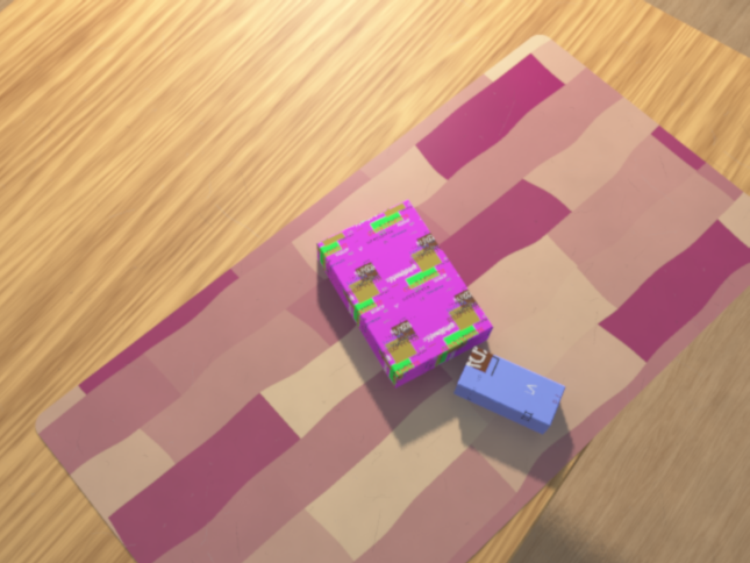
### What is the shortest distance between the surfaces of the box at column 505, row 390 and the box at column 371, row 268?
0.5 cm

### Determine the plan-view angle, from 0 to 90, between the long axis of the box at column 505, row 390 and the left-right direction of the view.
25°

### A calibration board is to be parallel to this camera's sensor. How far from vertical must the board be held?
64°

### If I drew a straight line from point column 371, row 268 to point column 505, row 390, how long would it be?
12.9 cm

